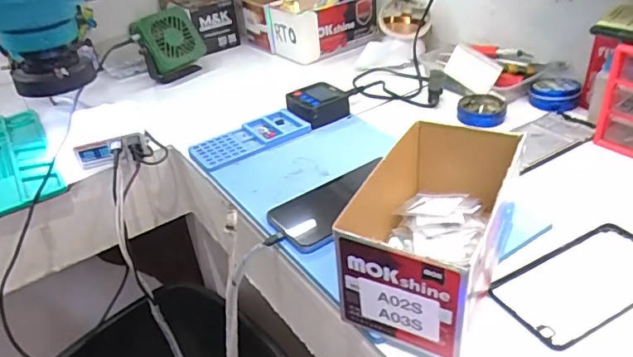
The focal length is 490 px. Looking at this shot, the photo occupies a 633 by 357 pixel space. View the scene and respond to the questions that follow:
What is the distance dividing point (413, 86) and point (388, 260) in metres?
0.481

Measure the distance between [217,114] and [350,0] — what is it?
327 mm

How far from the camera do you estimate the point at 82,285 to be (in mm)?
1184

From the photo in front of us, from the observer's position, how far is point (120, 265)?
1.171 metres

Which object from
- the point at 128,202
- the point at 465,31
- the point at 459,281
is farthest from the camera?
the point at 465,31

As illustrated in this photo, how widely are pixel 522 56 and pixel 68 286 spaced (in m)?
1.099

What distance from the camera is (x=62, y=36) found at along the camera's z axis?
0.539 metres

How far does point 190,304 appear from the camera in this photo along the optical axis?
1.028 m

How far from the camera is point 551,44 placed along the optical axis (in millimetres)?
684

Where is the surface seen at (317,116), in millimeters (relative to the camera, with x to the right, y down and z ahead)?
(2, -82, 655)

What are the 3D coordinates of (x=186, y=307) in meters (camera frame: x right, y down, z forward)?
(-0.273, 0.270, 1.030)

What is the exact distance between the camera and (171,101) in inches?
33.67

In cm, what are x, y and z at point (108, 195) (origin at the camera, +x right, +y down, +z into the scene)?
(-26.6, 2.2, 63.2)

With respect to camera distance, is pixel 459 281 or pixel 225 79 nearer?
pixel 459 281

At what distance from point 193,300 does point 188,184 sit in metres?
0.433

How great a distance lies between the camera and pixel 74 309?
1214 millimetres

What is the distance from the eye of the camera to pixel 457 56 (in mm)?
703

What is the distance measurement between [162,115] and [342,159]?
0.430 meters

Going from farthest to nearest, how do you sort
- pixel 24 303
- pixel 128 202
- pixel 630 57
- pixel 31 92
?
pixel 24 303
pixel 128 202
pixel 31 92
pixel 630 57

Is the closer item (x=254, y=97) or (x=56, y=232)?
(x=56, y=232)

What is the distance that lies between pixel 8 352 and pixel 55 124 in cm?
73.7

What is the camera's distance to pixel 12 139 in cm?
69.0
